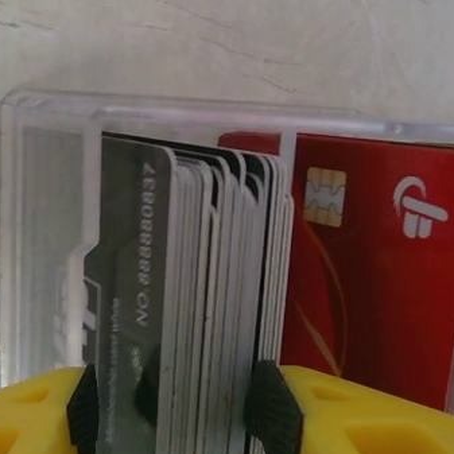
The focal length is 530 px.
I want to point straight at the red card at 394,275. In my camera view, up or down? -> up
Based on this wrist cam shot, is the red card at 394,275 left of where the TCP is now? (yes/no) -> No.
